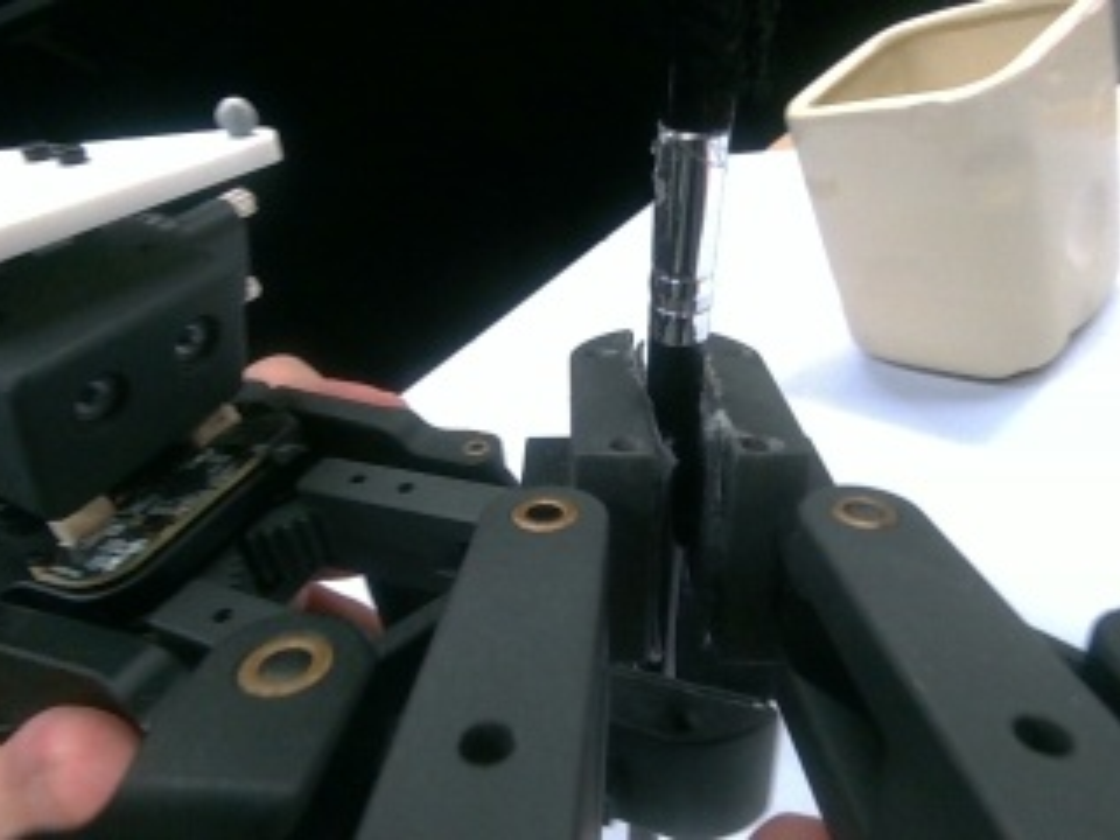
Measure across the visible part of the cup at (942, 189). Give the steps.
Real size ~ 9.8 cm
Edges: (811, 193), (1116, 186)
Size in pixels = sqrt((1116 - 811)**2 + (193 - 186)**2) = 305 px
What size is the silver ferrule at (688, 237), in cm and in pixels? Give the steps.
Real size ~ 2.5 cm
Edges: (684, 345), (692, 135)
Size in pixels = sqrt((692 - 684)**2 + (345 - 135)**2) = 210 px
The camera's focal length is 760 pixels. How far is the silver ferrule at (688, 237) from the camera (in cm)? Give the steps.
Distance = focal length * real size / size in pixels = 760 * 2.5 / 210 = 9.0 cm
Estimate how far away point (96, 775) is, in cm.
9.5
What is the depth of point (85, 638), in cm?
10.8
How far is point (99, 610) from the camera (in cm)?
11.3
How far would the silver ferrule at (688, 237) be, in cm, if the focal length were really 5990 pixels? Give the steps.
Distance = focal length * real size / size in pixels = 5990 * 2.5 / 210 = 71.3 cm
